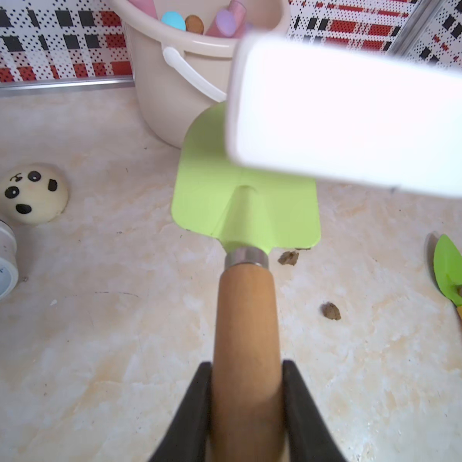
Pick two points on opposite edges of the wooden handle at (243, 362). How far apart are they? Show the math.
Real span ≈ 2.2 cm
Edge pixels: (213, 362), (280, 362)
Apparent span = 280 - 213 = 67 px
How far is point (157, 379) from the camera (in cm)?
27.9
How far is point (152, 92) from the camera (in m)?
0.331
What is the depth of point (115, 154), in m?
0.388
